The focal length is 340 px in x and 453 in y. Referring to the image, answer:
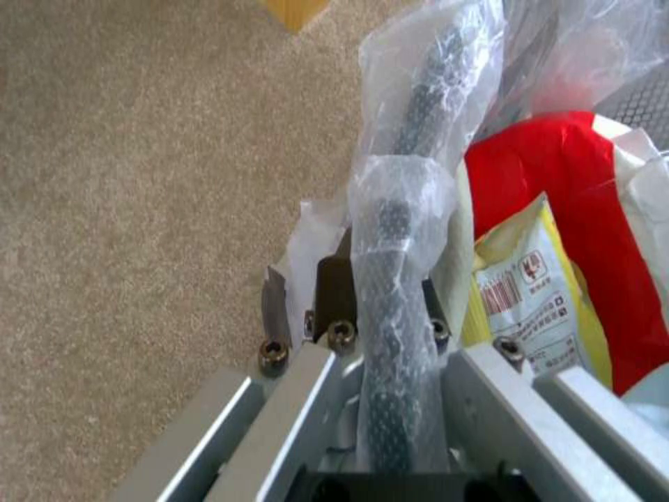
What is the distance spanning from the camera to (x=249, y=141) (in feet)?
1.41

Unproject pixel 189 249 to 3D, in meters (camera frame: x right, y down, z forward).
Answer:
(-0.158, -0.003, 0.373)

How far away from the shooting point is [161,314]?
34.7 cm

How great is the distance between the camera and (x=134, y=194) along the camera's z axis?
1.260 feet

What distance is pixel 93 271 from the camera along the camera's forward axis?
13.82 inches

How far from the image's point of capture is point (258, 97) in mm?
452

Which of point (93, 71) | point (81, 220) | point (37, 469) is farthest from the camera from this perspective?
point (93, 71)

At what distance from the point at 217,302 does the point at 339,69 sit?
30.0cm

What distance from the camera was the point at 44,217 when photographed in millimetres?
362

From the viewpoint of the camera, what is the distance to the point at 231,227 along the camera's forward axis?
38.8 cm

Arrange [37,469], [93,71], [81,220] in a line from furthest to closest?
[93,71] → [81,220] → [37,469]

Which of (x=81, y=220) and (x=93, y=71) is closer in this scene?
(x=81, y=220)

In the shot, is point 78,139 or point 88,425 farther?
point 78,139

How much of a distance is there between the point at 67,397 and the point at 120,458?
6.8 centimetres

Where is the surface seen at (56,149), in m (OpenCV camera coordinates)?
(-0.319, -0.089, 0.388)

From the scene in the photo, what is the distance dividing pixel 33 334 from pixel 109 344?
7.0 cm

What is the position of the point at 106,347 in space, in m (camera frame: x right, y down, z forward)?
(-0.221, 0.069, 0.330)

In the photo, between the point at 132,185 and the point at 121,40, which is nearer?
the point at 132,185

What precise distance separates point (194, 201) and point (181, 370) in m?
0.14

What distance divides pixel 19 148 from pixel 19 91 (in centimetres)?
6.4

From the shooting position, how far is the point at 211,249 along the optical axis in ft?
1.24

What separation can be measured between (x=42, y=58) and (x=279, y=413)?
0.54 m

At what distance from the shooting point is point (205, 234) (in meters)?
0.38
